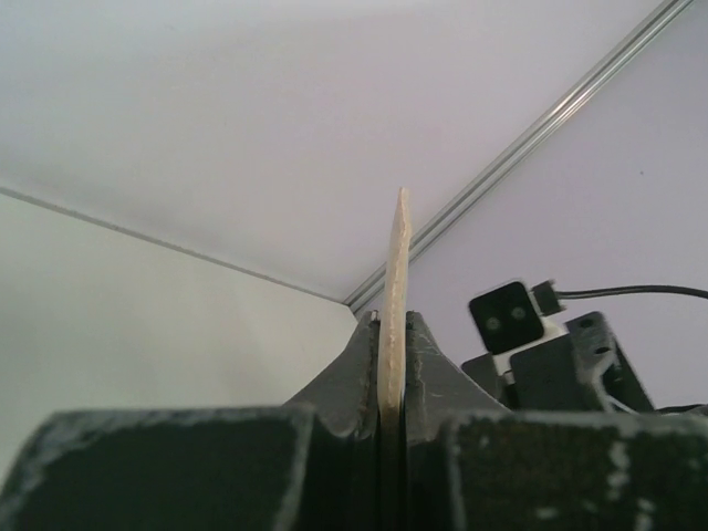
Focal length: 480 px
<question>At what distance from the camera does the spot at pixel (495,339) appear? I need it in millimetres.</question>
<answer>301 millimeters</answer>
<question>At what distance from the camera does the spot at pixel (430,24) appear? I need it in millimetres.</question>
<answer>600 millimeters</answer>
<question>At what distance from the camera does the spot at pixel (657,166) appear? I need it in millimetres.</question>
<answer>735 millimeters</answer>
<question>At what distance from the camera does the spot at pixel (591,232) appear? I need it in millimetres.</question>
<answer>771 millimeters</answer>
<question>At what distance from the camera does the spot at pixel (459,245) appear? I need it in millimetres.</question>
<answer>903 millimeters</answer>
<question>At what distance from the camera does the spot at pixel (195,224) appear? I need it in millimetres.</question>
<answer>652 millimeters</answer>
